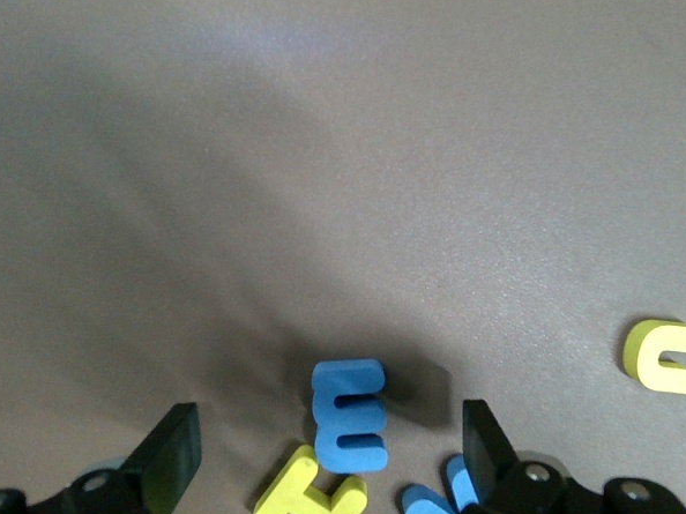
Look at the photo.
Query: Exercise: find the lateral displacement from the fingertips to the yellow letter at 310,494.
Result: 0.007 m to the left.
Query: The yellow letter at 310,494 — depth?
Result: 0.150 m.
